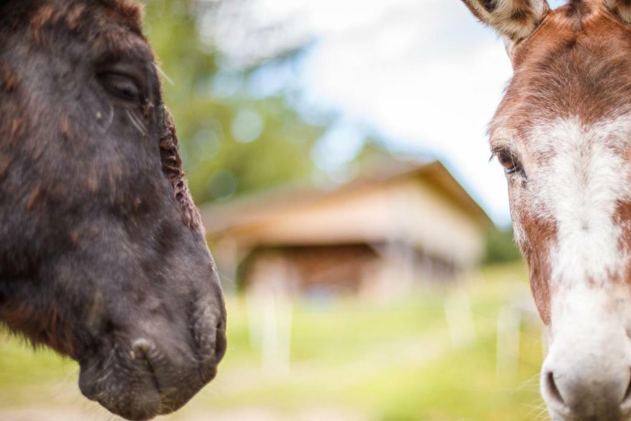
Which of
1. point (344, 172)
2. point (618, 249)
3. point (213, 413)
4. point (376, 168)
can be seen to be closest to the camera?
point (618, 249)

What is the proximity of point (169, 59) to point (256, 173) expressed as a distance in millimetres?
7049

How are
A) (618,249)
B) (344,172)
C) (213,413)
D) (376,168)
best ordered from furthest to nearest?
(344,172) → (376,168) → (213,413) → (618,249)

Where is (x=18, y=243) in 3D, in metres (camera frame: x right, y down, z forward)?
(-1.14, 0.13, 2.15)

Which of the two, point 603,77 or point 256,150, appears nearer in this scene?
point 603,77

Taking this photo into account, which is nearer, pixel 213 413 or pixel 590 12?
pixel 590 12

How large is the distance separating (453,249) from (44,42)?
93.9 ft

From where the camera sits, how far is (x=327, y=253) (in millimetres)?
21128

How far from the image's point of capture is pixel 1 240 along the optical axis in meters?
2.16

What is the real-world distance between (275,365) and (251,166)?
17.5 m

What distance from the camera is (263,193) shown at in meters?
24.8

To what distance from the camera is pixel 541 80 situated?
2.24 meters

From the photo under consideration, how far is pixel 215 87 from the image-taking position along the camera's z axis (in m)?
25.1

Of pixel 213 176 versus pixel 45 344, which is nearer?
pixel 45 344

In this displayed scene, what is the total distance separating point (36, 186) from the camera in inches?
84.6

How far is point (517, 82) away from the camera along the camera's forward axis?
2.39 m

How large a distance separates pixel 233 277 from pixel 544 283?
20.7m

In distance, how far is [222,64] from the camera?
82.1 ft

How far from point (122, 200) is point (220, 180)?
1016 inches

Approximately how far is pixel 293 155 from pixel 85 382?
26.7 m

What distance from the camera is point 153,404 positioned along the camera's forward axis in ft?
7.19

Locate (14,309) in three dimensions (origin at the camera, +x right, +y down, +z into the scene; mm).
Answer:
(-1185, 391, 2215)

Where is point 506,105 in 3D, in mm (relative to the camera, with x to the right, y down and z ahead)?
(835, -458, 2344)
